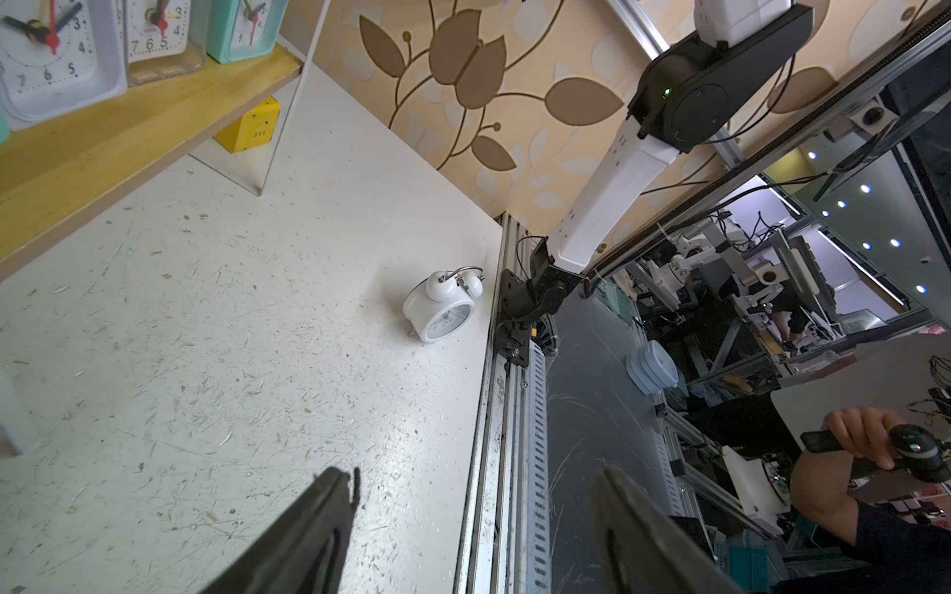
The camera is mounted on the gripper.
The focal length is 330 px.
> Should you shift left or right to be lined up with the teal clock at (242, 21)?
left
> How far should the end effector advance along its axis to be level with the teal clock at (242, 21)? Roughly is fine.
22 centimeters
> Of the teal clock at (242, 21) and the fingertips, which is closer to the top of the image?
the teal clock at (242, 21)
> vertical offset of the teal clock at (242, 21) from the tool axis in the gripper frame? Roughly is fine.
up by 14 centimeters
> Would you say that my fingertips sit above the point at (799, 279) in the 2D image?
no
